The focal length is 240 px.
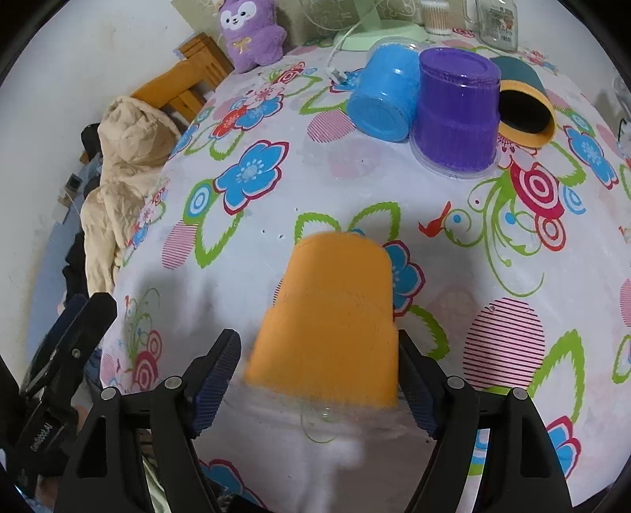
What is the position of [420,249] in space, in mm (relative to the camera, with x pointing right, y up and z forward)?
(65, 12, 138)

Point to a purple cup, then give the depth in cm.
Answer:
[458, 111], 10.0 cm

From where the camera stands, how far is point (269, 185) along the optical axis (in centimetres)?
20.3

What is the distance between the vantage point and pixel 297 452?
0.120 metres

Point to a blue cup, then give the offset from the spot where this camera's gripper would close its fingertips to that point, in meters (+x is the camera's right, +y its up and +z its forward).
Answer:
(389, 95), offset (0.051, 0.157, 0.001)

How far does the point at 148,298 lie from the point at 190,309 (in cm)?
7.9

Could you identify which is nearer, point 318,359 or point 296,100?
point 318,359

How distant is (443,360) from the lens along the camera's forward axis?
0.367 ft

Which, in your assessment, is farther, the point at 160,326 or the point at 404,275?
the point at 160,326

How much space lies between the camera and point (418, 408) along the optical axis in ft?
0.231

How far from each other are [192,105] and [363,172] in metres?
0.660

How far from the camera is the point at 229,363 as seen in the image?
94 mm

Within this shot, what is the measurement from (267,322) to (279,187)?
0.469ft

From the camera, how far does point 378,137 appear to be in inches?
6.92

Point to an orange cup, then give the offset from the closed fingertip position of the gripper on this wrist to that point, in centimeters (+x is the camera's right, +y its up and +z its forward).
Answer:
[331, 320], offset (0.5, 2.0, -4.8)

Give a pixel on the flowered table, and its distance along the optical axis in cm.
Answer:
(355,190), 16.9 cm

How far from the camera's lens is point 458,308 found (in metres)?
0.118

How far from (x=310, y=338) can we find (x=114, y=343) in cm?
30.2

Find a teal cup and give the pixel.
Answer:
(521, 103)

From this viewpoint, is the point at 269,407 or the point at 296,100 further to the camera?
the point at 296,100

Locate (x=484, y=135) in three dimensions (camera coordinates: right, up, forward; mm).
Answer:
(107, 85, 106)

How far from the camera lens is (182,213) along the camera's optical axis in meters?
0.244
